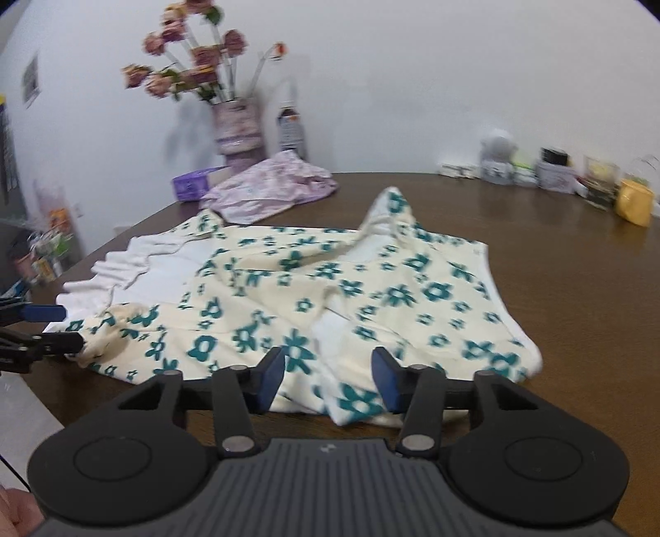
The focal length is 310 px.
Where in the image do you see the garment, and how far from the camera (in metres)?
(363,289), 0.289 metres

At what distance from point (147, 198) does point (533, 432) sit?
4.414ft

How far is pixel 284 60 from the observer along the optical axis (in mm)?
678

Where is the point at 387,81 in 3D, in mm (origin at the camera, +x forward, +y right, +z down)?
(644, 143, -494)

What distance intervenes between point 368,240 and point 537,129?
61.0 cm

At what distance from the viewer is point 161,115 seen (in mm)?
871

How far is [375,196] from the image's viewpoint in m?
0.579

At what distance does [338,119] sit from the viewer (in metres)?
0.737

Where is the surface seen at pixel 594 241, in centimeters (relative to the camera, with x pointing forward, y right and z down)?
(35.3, 41.5, -6.4)

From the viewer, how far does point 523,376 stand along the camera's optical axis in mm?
181

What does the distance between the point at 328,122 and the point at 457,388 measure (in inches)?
31.69

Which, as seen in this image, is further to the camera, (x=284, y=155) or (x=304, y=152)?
(x=304, y=152)

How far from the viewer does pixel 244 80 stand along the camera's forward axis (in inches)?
28.90

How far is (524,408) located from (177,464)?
0.279 feet

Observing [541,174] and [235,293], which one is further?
[541,174]

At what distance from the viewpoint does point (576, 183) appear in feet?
1.806

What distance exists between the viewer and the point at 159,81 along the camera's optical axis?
1.839 ft
